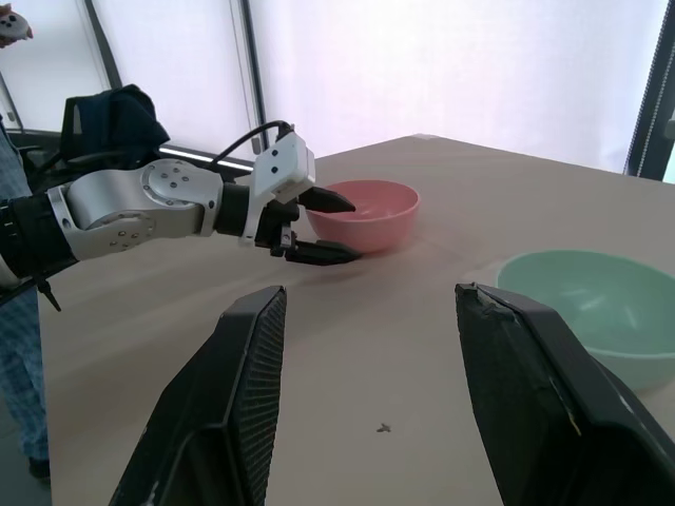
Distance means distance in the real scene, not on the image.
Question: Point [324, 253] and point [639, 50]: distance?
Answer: 0.803 metres

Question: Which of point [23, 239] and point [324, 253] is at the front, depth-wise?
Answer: point [23, 239]

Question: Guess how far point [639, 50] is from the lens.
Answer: 0.786 metres

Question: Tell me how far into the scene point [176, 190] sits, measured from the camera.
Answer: 0.337 metres

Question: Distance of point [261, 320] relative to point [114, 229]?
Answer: 0.286 metres

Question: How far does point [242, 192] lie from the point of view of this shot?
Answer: 0.366 metres

